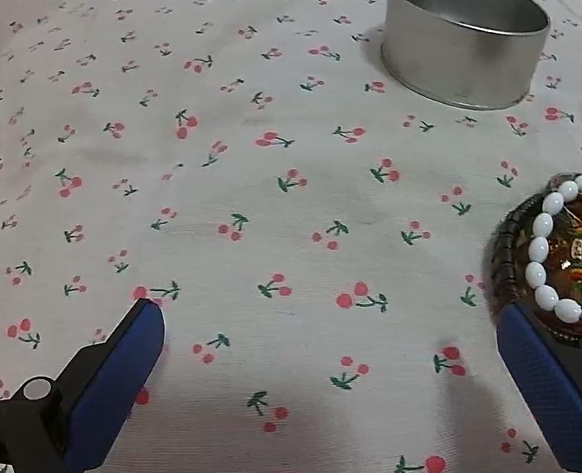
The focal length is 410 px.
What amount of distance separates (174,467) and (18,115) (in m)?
0.249

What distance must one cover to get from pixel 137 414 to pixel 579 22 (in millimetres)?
380

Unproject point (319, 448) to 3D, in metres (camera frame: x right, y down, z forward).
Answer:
(0.008, 0.066, 0.115)

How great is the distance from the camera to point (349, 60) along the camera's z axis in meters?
0.227

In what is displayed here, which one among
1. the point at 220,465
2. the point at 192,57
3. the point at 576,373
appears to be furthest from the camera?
the point at 192,57

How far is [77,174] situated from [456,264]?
19.3 cm

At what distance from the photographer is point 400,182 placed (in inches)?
6.89

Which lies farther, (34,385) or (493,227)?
(493,227)

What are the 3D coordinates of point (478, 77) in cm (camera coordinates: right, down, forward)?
(9.7, -8.1, 18.7)

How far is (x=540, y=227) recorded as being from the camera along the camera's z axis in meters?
0.135

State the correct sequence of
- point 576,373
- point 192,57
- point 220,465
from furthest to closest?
point 192,57 → point 220,465 → point 576,373

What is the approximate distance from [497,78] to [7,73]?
35.3 cm

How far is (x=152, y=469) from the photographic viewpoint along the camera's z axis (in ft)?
0.374

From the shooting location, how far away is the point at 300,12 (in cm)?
26.2

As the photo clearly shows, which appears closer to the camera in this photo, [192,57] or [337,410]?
[337,410]

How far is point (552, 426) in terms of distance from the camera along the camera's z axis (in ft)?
0.237

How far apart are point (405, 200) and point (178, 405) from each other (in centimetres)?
12.1

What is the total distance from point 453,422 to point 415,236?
0.076 meters

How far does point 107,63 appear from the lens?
24.0 cm

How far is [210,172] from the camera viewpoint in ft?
0.622

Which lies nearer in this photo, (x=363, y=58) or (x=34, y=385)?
(x=34, y=385)

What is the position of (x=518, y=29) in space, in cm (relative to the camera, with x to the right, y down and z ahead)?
(14.6, -13.1, 21.2)

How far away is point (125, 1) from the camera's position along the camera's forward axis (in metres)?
0.276
